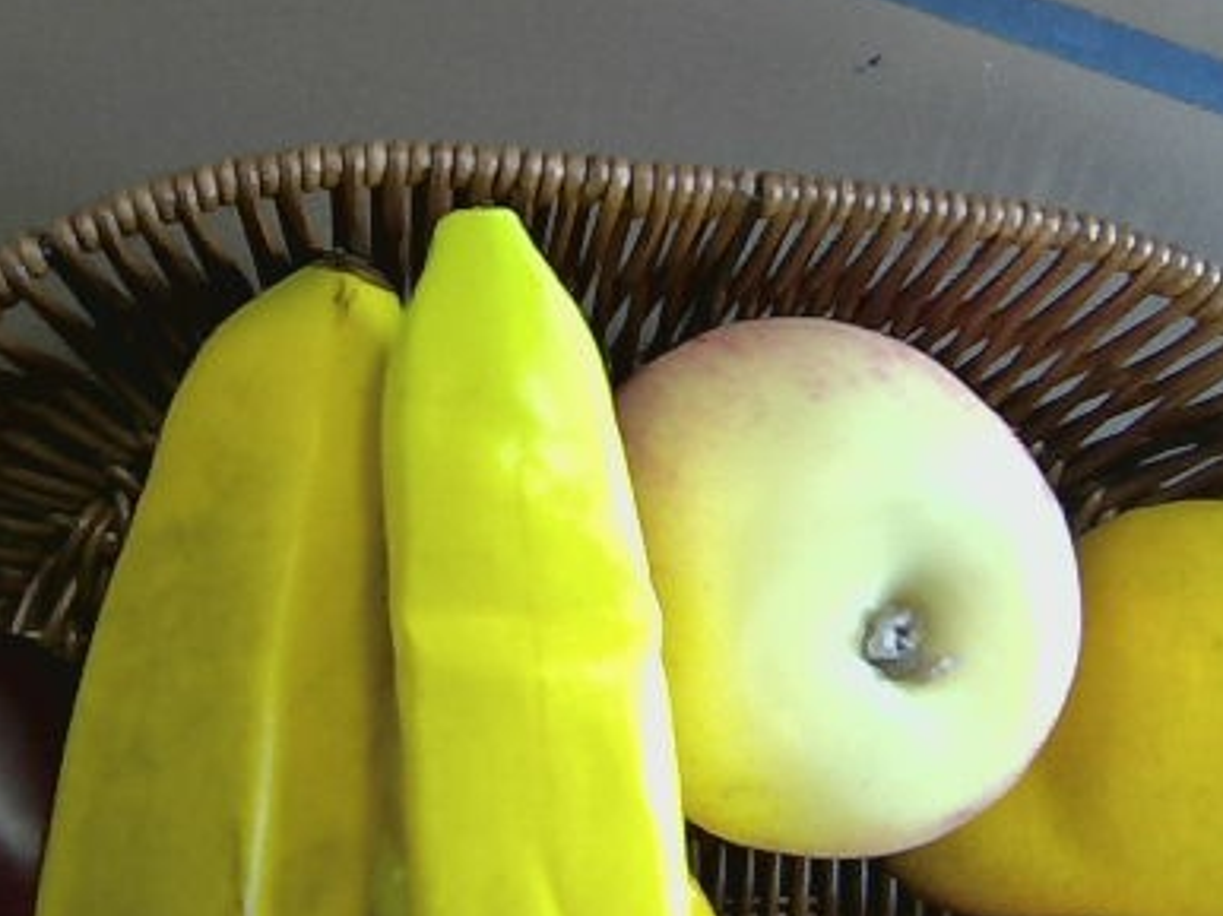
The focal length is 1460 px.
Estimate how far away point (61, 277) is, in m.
0.219
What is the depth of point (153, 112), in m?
0.260
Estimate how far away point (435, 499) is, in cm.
17.5
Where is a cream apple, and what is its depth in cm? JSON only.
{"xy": [860, 540], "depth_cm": 20.0}
